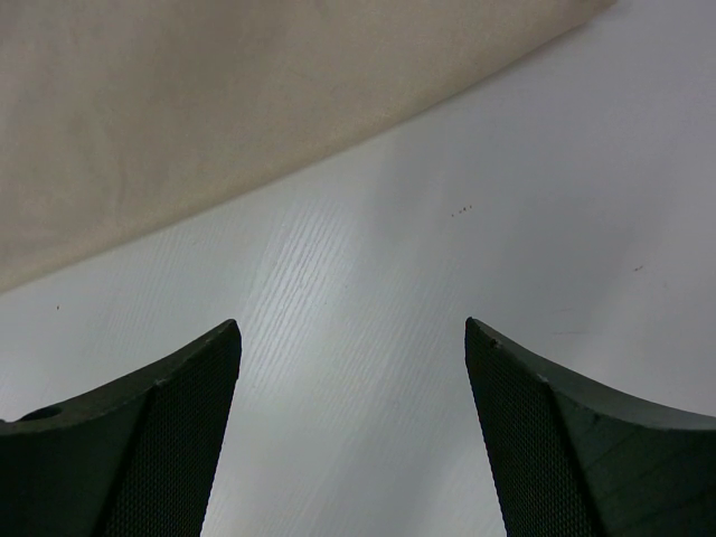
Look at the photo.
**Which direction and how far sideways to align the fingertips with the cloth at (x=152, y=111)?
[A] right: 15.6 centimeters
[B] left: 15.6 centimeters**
B

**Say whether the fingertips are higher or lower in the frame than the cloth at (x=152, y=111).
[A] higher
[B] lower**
B

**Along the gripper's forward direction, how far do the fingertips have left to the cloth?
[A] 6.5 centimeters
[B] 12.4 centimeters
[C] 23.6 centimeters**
C

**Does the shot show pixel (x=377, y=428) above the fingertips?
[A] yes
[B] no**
B

